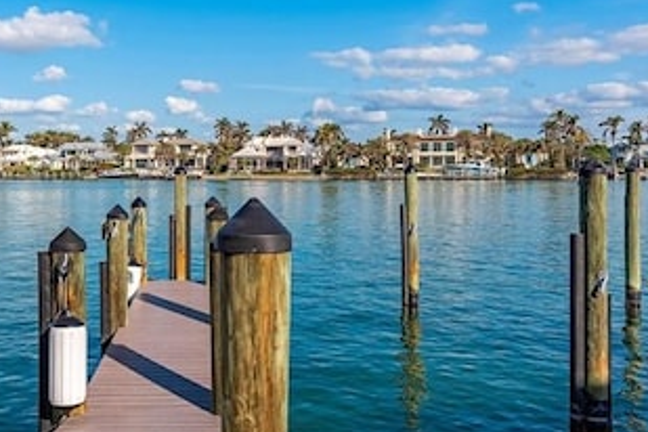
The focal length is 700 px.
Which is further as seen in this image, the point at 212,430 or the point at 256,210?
the point at 212,430

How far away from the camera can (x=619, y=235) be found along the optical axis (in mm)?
39363

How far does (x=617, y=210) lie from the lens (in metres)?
57.8

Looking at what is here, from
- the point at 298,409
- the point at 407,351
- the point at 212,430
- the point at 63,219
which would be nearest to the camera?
the point at 212,430

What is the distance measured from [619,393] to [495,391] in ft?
7.17

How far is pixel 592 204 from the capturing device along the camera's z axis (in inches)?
497

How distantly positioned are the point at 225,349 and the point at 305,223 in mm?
42118

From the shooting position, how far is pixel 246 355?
4.23m

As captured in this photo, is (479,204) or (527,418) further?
(479,204)

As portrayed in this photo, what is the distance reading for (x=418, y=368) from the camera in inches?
574

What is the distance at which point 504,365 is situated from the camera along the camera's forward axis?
1488 cm

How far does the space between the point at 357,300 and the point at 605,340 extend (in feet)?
36.8

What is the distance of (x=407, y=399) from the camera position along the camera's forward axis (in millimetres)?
12661

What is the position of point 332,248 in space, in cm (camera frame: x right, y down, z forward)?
(24, 151, 3382)

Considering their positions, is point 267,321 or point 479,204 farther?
point 479,204

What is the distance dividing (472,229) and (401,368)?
1162 inches

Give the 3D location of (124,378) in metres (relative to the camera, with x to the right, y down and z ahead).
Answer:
(-2.82, 2.30, 9.74)

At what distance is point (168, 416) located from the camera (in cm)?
831

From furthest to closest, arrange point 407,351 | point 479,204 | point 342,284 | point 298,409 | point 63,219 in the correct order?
point 479,204 → point 63,219 → point 342,284 → point 407,351 → point 298,409

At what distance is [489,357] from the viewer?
15.5 meters

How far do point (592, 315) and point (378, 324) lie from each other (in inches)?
330

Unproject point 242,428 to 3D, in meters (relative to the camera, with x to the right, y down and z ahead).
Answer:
(-0.51, 1.27, 4.27)

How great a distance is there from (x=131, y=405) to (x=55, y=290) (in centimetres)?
177
